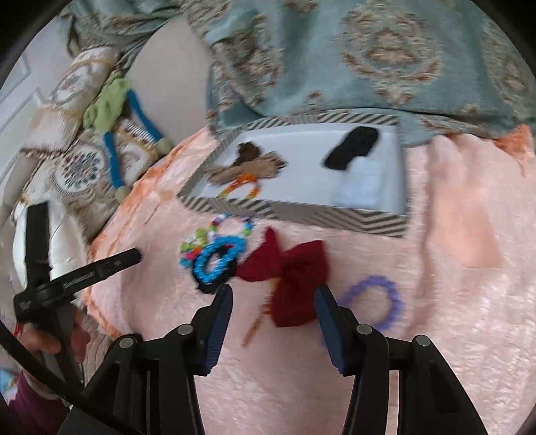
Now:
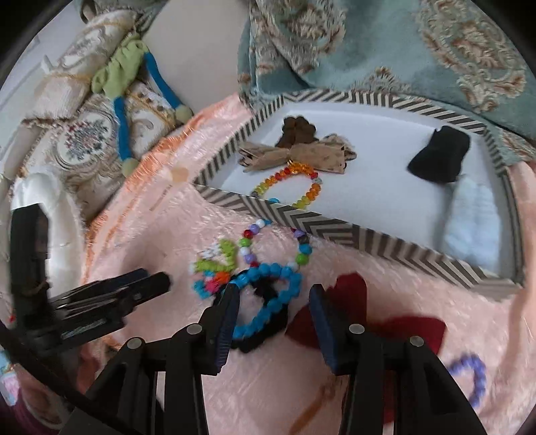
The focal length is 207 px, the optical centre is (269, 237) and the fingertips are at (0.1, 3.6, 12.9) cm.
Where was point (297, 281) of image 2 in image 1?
[242, 244]
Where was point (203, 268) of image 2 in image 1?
[185, 248]
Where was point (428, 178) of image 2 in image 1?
[336, 168]
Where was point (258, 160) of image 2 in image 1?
[220, 176]
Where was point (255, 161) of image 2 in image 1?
[218, 177]
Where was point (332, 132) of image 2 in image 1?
[271, 150]
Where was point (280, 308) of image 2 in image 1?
[232, 258]
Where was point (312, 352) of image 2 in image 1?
[255, 284]
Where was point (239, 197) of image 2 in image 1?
[206, 199]
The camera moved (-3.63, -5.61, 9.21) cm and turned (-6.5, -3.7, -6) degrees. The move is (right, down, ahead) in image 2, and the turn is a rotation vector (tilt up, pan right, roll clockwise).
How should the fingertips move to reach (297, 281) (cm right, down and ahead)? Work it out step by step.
Match in image 1: (242, 244)
Lens distortion: small
Corrected for the turn = (242, 244) rotated by (6.5, 3.7, 6) degrees = (256, 218)
Disparity in y = 218 - 281 = -63 px
Pixels from centre = 218 - 237 = -19 px
Depth = (focal length · move down - pixels from centre · move ahead) / disparity = (207 · (-5.61) - (-19) · 9.21) / (-63) = (-1161.27 - (-174.99)) / (-63) = -986.28 / (-63) = 15.7 cm
Right of the camera = (x - centre x) · depth / focal length = (297 - 269) · 15.7 / 207 = 2.1 cm
Down from the camera = (y - centre y) · depth / focal length = (281 - 237) · 15.7 / 207 = 3.3 cm
From the fingertips = (right, down, depth) - fingertips = (2.1, 3.3, 15.7) - (0.1, 3.6, 12.9) = (2.0, -0.3, 2.8) cm
Is that point where the fingertips would close? no
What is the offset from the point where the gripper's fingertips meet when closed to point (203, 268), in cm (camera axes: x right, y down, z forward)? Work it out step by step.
Match in image 1: (185, 248)
Lens distortion: small
Corrected for the turn = (185, 248) rotated by (6.5, 3.7, 6) degrees = (201, 217)
Disparity in y = 217 - 268 = -51 px
Pixels from centre = 217 - 237 = -20 px
Depth = (focal length · move down - pixels from centre · move ahead) / disparity = (207 · (-5.61) - (-20) · 9.21) / (-51) = (-1161.27 - (-184.2)) / (-51) = -977.07 / (-51) = 19.2 cm
Right of the camera ≈ -6.5 cm
Down from the camera ≈ 3.0 cm
From the fingertips = (right, down, depth) - fingertips = (-6.5, 3.0, 19.2) - (0.1, 3.6, 12.9) = (-6.6, -0.6, 6.3) cm
Is that point where the fingertips would close? no
